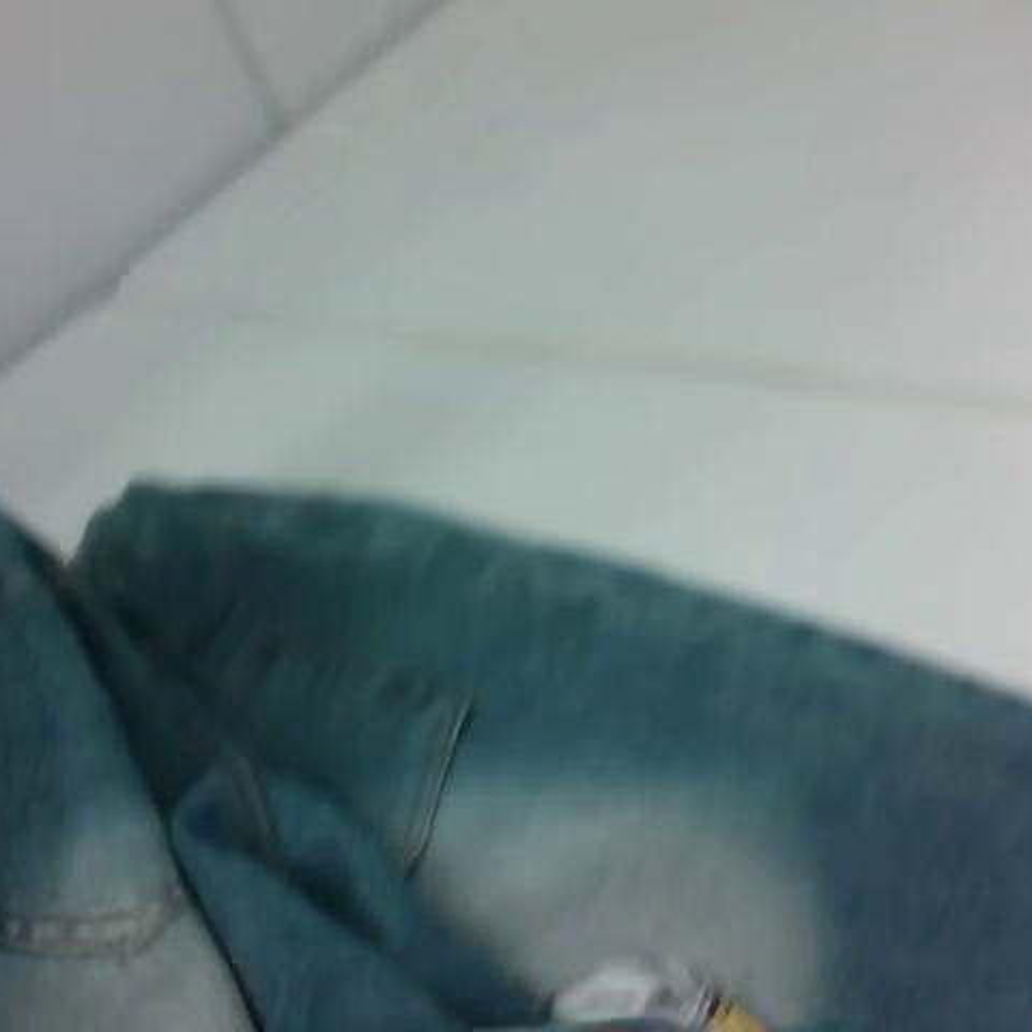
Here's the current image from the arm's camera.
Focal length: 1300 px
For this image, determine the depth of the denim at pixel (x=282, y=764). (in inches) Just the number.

17.2

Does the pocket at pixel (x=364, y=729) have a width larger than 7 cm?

no

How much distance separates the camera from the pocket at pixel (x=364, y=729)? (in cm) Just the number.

43.3

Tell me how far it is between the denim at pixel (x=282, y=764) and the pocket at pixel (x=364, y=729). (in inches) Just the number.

1.2

